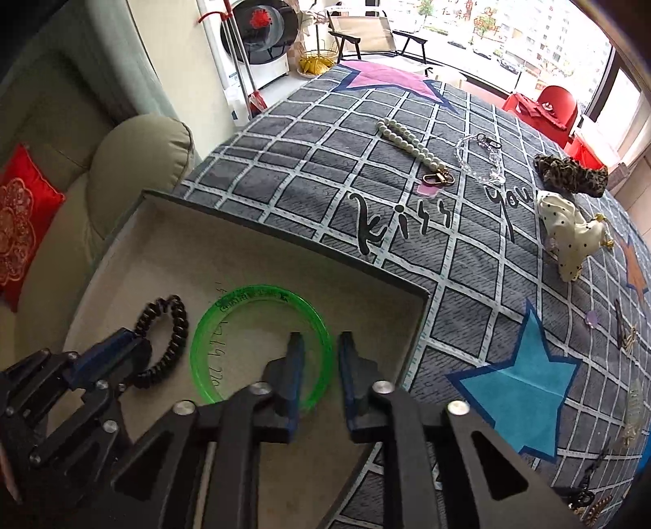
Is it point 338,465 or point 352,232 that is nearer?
point 338,465

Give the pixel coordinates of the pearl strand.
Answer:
(411, 143)

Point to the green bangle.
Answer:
[261,346]

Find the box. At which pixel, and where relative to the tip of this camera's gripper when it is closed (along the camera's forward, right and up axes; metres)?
(285,240), offset (-0.004, -0.018, 0.055)

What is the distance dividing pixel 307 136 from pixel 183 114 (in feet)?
2.635

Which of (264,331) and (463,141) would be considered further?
(463,141)

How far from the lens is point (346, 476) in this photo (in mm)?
101

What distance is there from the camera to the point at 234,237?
0.455ft

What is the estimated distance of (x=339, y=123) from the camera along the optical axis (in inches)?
8.37

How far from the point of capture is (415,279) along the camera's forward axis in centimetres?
14.5

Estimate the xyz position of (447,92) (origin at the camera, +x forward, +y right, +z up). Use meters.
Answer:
(0.253, 0.188, 0.271)

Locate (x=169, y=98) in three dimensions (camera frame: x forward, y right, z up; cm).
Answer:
(56.0, -49.5, 60.0)

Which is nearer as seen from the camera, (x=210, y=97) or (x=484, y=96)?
(x=210, y=97)

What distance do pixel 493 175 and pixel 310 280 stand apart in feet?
0.649

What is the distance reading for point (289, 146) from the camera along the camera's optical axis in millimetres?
200

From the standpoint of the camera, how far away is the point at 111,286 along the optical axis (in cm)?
14.6

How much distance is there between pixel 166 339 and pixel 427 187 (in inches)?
8.51

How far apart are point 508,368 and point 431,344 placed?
60 millimetres

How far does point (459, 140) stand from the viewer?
0.200 m

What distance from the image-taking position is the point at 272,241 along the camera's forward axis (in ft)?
0.423

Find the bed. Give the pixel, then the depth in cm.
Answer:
[285, 171], 18.6 cm
